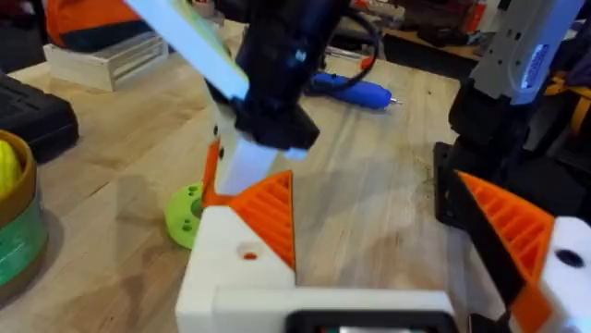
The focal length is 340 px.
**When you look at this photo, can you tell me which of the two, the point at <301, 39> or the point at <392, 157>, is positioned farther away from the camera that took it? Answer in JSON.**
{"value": "point at <392, 157>"}

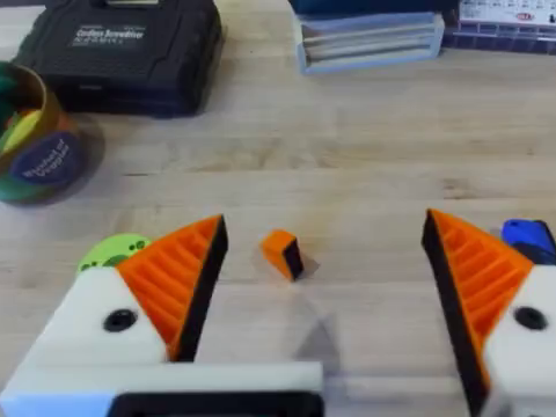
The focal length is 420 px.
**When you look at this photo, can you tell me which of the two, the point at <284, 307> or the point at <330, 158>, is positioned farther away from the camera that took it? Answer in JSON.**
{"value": "point at <330, 158>"}

